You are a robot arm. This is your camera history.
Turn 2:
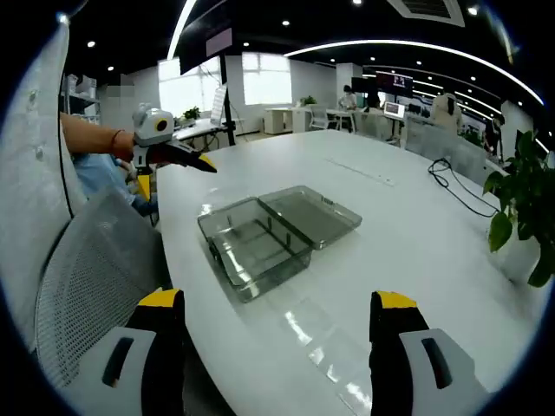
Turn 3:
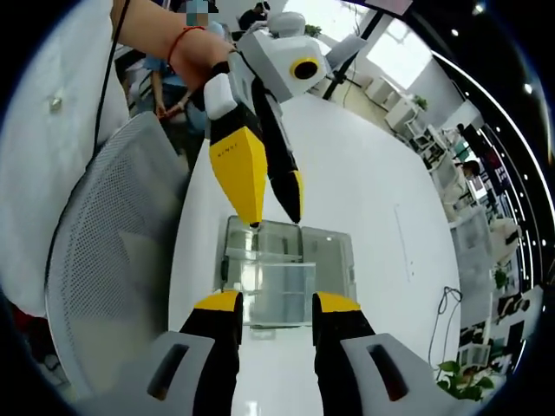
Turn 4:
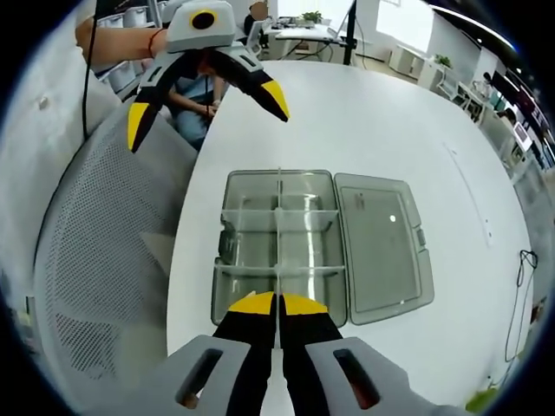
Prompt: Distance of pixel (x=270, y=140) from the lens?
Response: approximately 11 in

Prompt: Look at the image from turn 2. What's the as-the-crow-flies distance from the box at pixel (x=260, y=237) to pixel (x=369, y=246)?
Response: approximately 7 in

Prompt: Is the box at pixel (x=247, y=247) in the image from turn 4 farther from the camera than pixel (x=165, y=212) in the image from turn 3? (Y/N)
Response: N

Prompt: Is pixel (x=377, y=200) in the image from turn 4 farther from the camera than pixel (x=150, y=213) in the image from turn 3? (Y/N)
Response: N

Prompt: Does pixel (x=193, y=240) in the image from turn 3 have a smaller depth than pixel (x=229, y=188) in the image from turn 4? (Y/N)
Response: N

